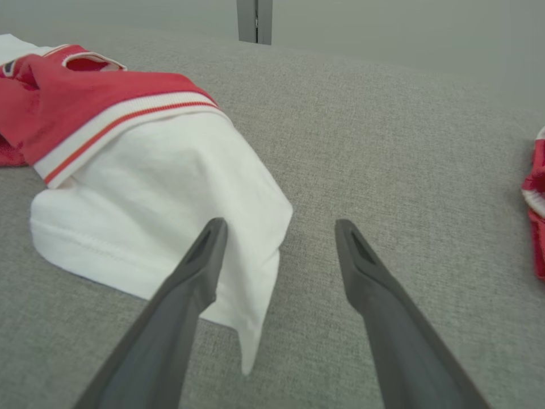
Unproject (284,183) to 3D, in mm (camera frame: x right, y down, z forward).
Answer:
(7, -13, 171)

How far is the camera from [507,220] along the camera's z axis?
0.164 meters

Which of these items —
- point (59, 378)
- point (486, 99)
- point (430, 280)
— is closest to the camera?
point (59, 378)

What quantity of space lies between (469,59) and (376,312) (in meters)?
0.655

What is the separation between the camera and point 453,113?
0.238m

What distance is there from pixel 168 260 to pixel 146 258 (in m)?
0.011

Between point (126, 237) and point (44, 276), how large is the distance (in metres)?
0.044

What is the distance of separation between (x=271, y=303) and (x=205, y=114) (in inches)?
3.67

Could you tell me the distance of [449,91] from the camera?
0.267 meters

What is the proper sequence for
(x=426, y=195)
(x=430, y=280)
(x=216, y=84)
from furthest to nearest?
(x=216, y=84), (x=426, y=195), (x=430, y=280)

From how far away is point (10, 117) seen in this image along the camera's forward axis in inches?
5.65

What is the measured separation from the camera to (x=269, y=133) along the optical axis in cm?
20.0

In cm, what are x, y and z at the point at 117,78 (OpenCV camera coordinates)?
(-7.6, -6.2, 13.5)

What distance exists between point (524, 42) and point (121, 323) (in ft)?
2.390

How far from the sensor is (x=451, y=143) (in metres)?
0.208

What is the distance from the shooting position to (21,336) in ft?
0.380

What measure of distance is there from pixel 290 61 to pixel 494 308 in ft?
0.879

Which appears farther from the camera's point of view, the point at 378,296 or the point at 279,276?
the point at 279,276

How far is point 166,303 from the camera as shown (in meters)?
0.071

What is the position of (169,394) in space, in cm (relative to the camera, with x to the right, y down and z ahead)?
(-2.3, 4.2, 6.1)

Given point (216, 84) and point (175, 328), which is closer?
point (175, 328)

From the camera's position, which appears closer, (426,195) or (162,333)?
(162,333)

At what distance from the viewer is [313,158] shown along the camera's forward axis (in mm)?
186
